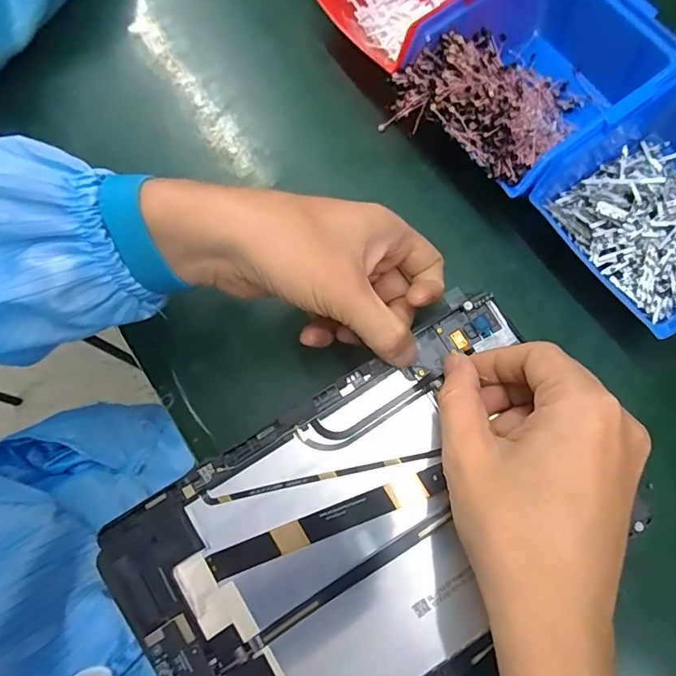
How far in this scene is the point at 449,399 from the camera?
217 mm

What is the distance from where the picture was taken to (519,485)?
17.2 centimetres

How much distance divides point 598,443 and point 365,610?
415 millimetres

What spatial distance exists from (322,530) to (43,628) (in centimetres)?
16.2

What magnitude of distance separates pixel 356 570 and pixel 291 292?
0.452ft

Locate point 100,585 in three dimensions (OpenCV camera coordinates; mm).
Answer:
(-148, 158, 324)

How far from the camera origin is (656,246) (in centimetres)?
29.1

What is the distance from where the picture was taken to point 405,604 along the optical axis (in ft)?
1.559

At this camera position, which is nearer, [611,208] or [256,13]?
[611,208]

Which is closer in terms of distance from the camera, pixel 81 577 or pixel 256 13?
pixel 81 577

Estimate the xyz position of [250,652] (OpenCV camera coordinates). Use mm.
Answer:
(-41, 150, 231)

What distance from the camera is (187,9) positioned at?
423mm

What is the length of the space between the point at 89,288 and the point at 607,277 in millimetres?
293

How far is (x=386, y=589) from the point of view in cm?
49.0

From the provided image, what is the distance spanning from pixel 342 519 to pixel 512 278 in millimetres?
199

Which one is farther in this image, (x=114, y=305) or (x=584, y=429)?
(x=114, y=305)

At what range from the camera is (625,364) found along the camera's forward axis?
296 mm

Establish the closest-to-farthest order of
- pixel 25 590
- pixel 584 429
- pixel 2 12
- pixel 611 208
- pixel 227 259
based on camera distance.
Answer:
pixel 584 429 → pixel 227 259 → pixel 25 590 → pixel 611 208 → pixel 2 12

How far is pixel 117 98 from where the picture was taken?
0.412 meters

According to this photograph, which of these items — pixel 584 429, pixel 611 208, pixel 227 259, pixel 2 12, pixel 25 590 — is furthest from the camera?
pixel 2 12

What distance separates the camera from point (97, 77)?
425 millimetres

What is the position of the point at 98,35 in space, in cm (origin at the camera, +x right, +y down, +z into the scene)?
(-18.4, -23.8, 43.9)

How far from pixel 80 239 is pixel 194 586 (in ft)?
0.568
